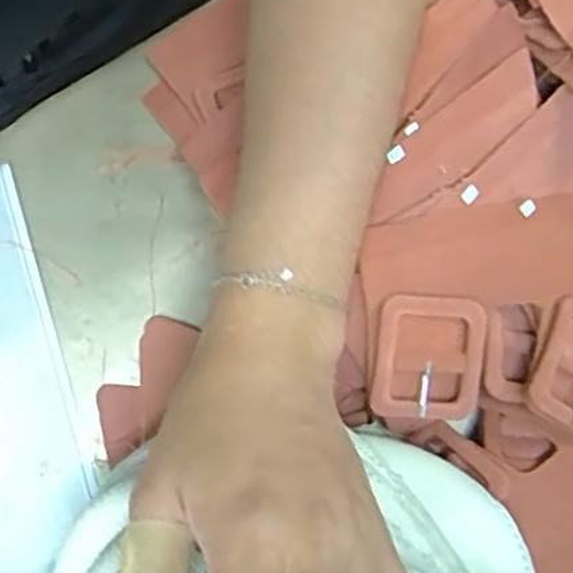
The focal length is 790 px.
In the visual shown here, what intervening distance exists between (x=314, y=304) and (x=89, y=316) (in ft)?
0.409

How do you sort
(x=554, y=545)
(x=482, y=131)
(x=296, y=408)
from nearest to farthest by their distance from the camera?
1. (x=296, y=408)
2. (x=554, y=545)
3. (x=482, y=131)

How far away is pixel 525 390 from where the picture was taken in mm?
332

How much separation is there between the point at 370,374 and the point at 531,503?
0.084m

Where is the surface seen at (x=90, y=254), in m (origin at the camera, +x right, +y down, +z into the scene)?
(-0.090, -0.015, 0.362)

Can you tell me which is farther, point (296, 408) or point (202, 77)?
point (202, 77)

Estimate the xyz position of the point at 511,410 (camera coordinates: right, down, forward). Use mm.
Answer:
(100, 55, 351)

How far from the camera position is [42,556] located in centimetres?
33.5

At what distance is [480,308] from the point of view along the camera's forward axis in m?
0.331

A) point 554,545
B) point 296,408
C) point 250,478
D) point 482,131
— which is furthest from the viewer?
point 482,131

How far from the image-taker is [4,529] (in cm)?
33.7

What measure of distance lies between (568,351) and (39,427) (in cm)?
22.9

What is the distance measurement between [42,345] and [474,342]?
18.9 centimetres

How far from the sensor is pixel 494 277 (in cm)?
33.0

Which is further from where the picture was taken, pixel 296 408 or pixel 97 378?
pixel 97 378

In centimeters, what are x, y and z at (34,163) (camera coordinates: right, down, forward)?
(-11.7, -5.7, 36.5)

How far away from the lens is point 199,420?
0.253 metres

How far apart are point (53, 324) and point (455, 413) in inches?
7.13

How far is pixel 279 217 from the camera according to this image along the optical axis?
0.275 meters

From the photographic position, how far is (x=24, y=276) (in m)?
0.354

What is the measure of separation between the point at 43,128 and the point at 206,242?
93 millimetres

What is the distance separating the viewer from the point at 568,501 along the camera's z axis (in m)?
0.323
